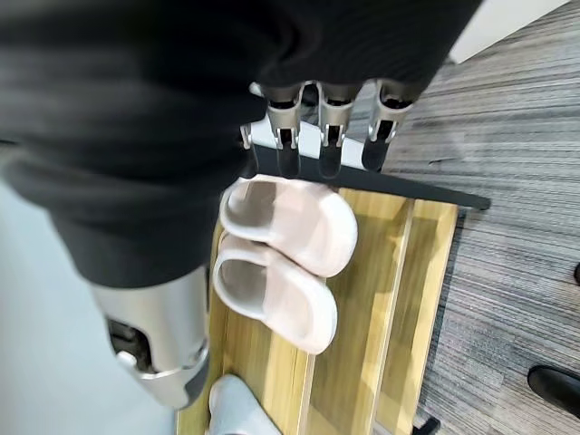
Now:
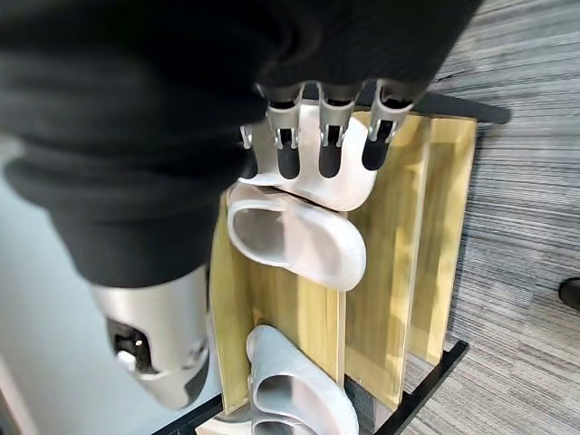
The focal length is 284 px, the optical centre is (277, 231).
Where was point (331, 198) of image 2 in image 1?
[313, 262]
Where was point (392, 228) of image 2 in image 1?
[371, 294]
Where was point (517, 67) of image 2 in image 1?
[497, 161]
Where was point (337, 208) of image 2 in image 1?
[317, 273]
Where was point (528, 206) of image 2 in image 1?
[502, 288]
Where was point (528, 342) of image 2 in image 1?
[498, 427]
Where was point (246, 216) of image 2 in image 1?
[233, 264]
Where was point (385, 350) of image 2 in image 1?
[352, 419]
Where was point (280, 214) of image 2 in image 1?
[264, 268]
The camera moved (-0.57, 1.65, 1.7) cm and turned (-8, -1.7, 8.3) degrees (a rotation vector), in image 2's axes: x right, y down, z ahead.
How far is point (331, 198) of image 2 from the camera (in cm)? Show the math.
Same point in image 1: (313, 262)
Lens distortion: small
Corrected for the turn = (313, 262) rotated by (8, 1.7, -8.3) degrees = (323, 216)
Disparity in y = 216 − 198 = 18 px
Pixels from centre = 216 − 231 = -15 px
Depth = (focal length × move down − pixels from centre × move ahead) / disparity = (284 × 1.65 − (-15) × 1.7) / 18 = (468.6 − (-25.5)) / 18 = 494.1 / 18 = 27.5 cm
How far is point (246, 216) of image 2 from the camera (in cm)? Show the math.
Same point in image 1: (233, 264)
Lens distortion: small
Corrected for the turn = (233, 264) rotated by (8, 1.7, -8.3) degrees = (244, 230)
Disparity in y = 230 − 216 = 14 px
Pixels from centre = 230 − 231 = -1 px
Depth = (focal length × move down − pixels from centre × move ahead) / disparity = (284 × 1.65 − (-1) × 1.7) / 14 = (468.6 − (-1.7)) / 14 = 470.3 / 14 = 33.6 cm
